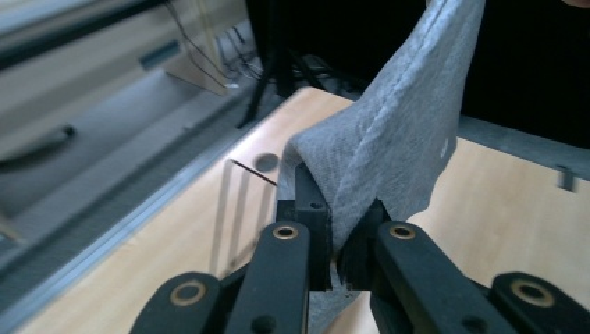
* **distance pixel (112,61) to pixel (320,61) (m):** 1.05
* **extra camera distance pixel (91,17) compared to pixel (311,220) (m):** 0.76
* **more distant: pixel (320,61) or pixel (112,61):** pixel (320,61)
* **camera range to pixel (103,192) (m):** 1.32
